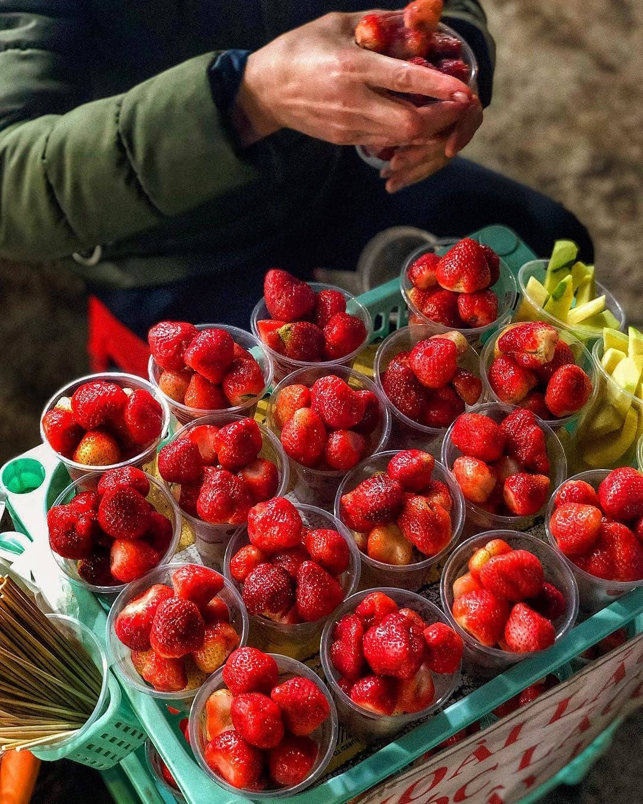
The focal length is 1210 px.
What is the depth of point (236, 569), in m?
0.771
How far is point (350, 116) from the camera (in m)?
0.861
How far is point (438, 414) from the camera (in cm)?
86.8
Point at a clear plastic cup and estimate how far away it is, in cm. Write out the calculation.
Position in the image: (317, 735)
Endpoints: (189, 729), (339, 729)
Span in the image = 339 - 189 = 150 px
Actual span ≈ 9.0 cm
Distance from the camera = focal length * actual span / span in the image = 1210 * 9.0 / 150 = 72.6 cm
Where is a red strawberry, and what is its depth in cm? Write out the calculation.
Position in the image: (514, 576)
Endpoints: (480, 576), (543, 575)
Span in the image = sqrt((543 - 480)^2 + (576 - 575)^2) = 63 px
Actual span ≈ 4.0 cm
Distance from the camera = focal length * actual span / span in the image = 1210 * 4.0 / 63 = 76.8 cm
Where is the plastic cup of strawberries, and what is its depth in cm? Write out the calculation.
Position in the image: (291, 573)
Endpoints: (291, 655), (293, 504)
Span in the image = sqrt((293 - 291)^2 + (655 - 504)^2) = 151 px
Actual span ≈ 9.5 cm
Distance from the camera = focal length * actual span / span in the image = 1210 * 9.5 / 151 = 76.1 cm
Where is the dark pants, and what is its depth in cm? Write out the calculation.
Position in the image: (349, 233)
Endpoints: (108, 305), (553, 201)
Span in the image = sqrt((553 - 108)^2 + (305 - 201)^2) = 457 px
Actual span ≈ 43.2 cm
Distance from the camera = focal length * actual span / span in the image = 1210 * 43.2 / 457 = 114.4 cm
